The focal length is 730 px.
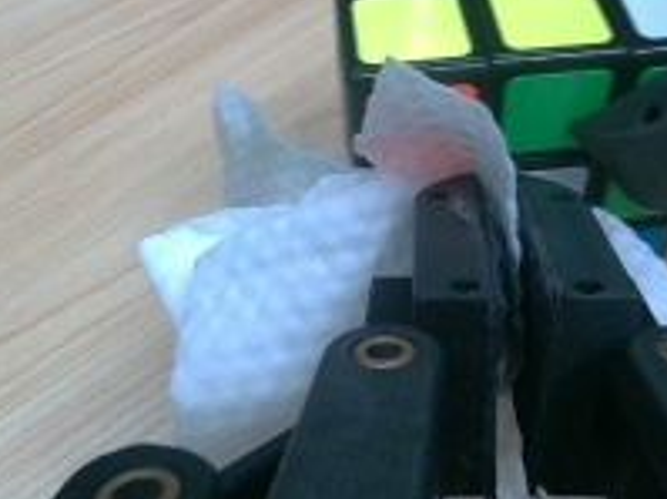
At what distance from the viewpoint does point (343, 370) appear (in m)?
0.067

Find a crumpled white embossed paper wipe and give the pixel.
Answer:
(273,269)

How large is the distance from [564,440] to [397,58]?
1.90 inches

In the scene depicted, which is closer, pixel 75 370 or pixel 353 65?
pixel 353 65

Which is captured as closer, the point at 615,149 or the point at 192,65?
the point at 615,149

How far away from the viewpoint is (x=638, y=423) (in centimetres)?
6.4

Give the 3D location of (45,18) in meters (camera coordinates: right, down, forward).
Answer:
(-0.083, -0.068, 0.220)

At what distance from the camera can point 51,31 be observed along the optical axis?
216mm

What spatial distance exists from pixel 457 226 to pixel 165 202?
11.1cm

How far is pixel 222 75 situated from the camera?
0.662ft

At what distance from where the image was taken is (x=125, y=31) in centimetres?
21.4

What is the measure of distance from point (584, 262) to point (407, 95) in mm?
28

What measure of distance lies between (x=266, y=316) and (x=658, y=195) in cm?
5.8

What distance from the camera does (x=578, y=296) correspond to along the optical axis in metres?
0.070

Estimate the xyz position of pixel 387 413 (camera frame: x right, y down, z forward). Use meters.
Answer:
(0.005, 0.014, 0.061)

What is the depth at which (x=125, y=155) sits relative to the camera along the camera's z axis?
18.9 cm

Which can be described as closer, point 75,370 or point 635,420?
point 635,420

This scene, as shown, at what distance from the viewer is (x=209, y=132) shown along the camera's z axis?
191 mm
